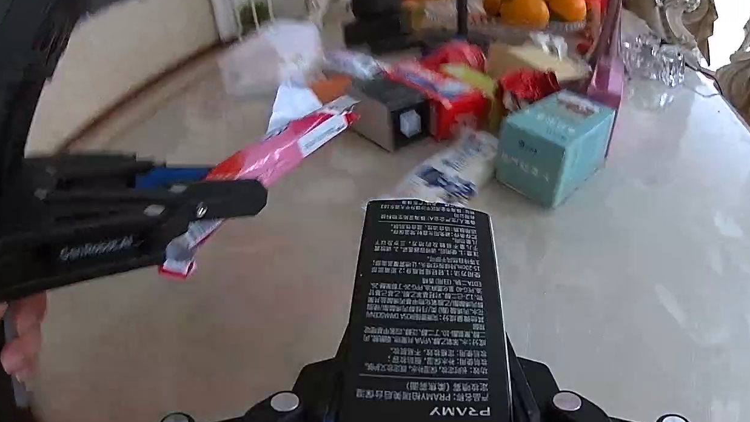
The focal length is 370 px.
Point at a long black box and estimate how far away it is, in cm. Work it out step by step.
Pixel: (429, 318)
Endpoints: (347, 329), (505, 339)
Span in the image = sqrt((505 - 347)^2 + (339 - 329)^2) = 158 px
Real span: about 4.0 cm
Depth = focal length * real span / span in the image = 370 * 4.0 / 158 = 9.4 cm
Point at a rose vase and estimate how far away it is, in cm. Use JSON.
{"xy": [614, 45], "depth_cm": 39.6}
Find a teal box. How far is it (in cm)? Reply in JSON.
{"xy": [553, 145], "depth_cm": 20.1}
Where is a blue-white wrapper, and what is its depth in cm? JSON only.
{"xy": [450, 172], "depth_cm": 22.7}
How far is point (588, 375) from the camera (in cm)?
14.6
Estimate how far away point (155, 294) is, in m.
0.188
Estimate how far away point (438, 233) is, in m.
0.113
